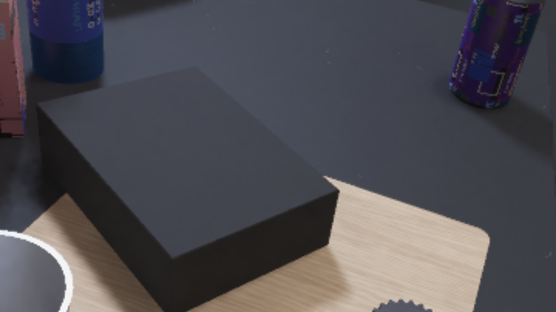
(1) Quick check: how far is the box at (x=184, y=184) from pixel (x=48, y=37), in cm? Just the number.
Solution: 23.2
(2) Roughly how far is pixel (x=31, y=243) from pixel (x=493, y=295) in the actual scene, in cm? Just the number.
Solution: 30.9
(3) Camera-to-box at (x=184, y=184) range, in cm? Just the number.
Solution: 48.7
